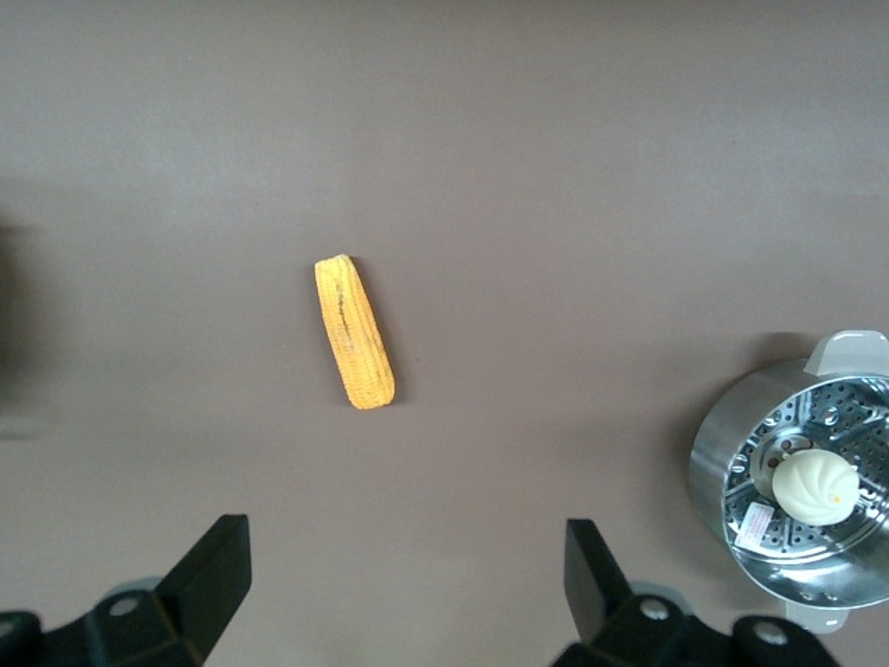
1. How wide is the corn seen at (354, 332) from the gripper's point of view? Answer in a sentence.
It measures about 4.8 cm.
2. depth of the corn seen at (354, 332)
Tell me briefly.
51.5 cm, roughly.
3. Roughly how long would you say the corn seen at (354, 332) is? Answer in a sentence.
I'd put the corn seen at (354, 332) at 15.1 cm.
